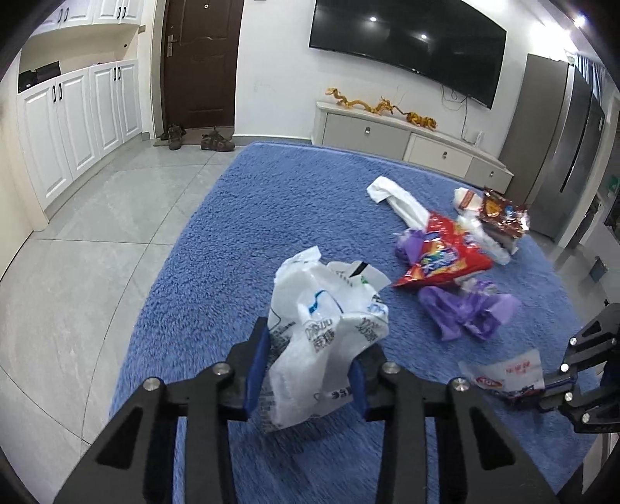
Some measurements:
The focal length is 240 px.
Query: In three-dimensional space, how far apart are the spot at pixel column 401, row 170 and the spot at pixel column 508, row 213 (cm)? Format: JSON
Result: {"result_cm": 21.0}
Query: closer to camera: the spot at pixel column 233, row 372 or the spot at pixel column 461, row 137? Format: JSON
Result: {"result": "spot at pixel column 233, row 372"}
Query: Is the spot at pixel column 350, row 152 nearer than 70 centimetres to the camera or not? Format: JSON
Result: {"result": true}
Query: Answer this for the image: the spot at pixel column 401, row 170 closer to the camera than the spot at pixel column 508, row 213? Format: JSON
Result: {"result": false}
Query: Identify whichever of the spot at pixel column 157, row 175 and the spot at pixel column 266, row 134 lies farther from the camera. Format: JSON
Result: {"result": "spot at pixel column 266, row 134"}
